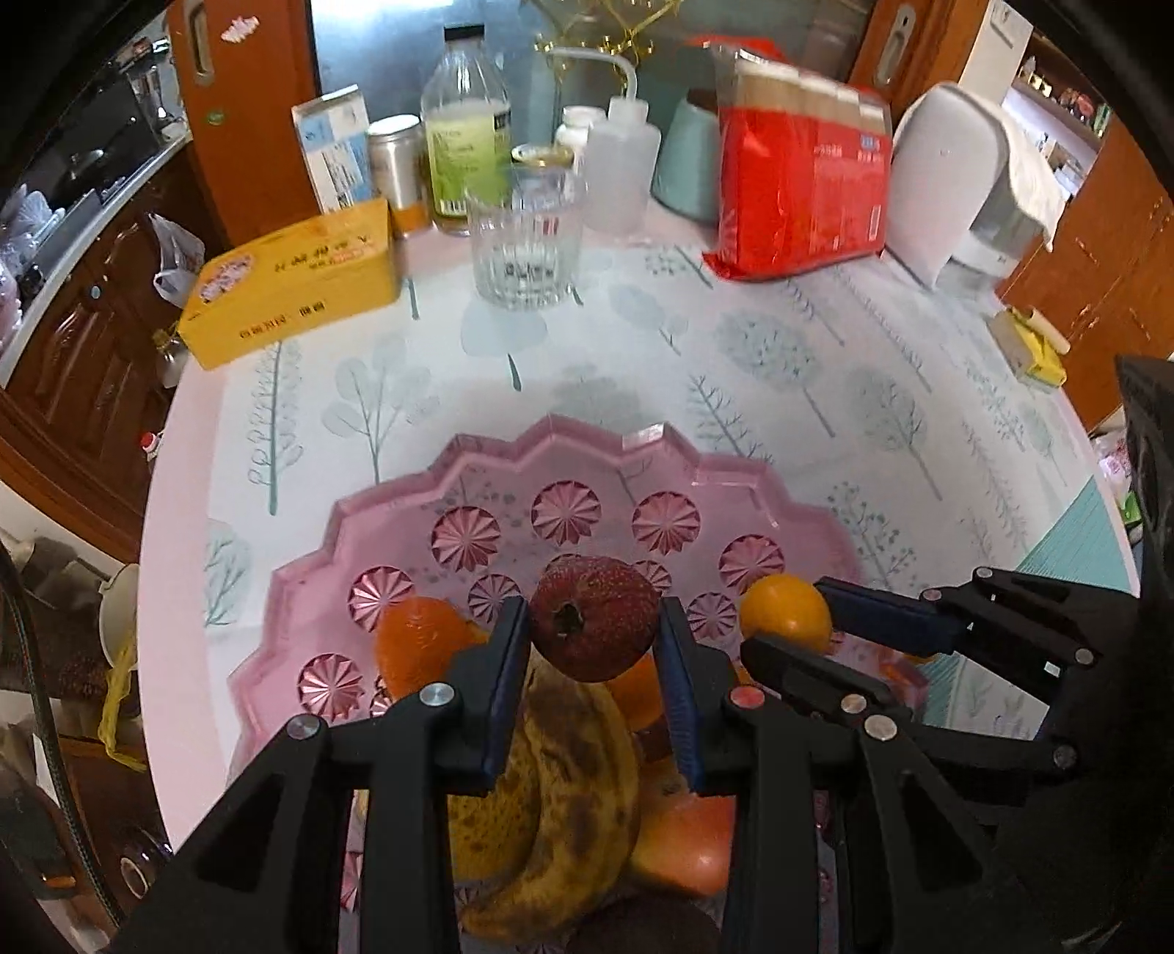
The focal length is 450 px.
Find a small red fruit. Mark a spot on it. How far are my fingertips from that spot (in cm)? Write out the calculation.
Where the fingertips would meet: at (583, 616), depth ~ 13.1 cm
Small red fruit: at (593, 607), depth ~ 10.7 cm
Forward = object depth - fingertip depth = 10.7 - 13.1 = -2.4 cm
Right of the fingertips ~ 0.2 cm
Down from the fingertips ~ -0.8 cm
Distance = sqrt(forward**2 + right**2 + down**2) = sqrt((-2.4)**2 + 0.2**2 + (-0.8)**2) = 2.5 cm
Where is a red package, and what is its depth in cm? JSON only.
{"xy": [805, 144], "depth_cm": 24.8}
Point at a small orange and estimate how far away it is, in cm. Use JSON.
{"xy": [422, 634], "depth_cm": 14.2}
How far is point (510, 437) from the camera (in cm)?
25.6
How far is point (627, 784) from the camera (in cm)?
12.0
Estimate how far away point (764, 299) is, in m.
0.345
